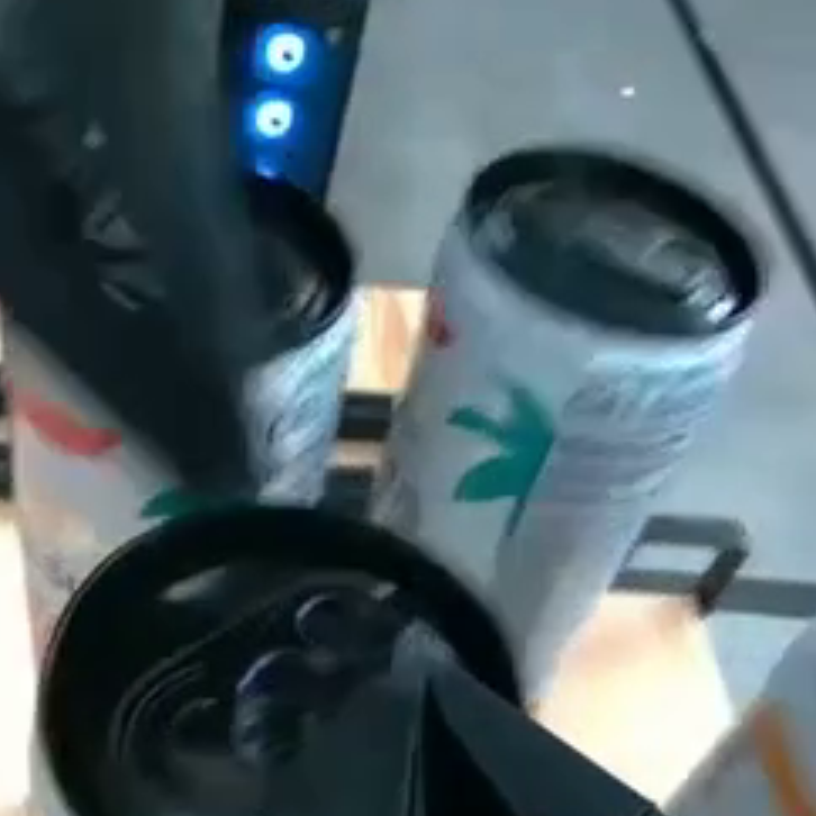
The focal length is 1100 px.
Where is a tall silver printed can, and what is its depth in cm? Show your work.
Location: (595, 295)
Edges: (422, 334), (672, 474)
Apparent size = √((672 − 422)² + (474 − 334)²) = 287 px
Actual size ≈ 5.1 cm
Depth = focal length × actual size ÷ apparent size = 1100 × 5.1 ÷ 287 = 19.5 cm
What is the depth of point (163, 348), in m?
0.103
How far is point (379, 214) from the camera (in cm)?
221.0
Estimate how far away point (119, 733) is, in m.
0.114
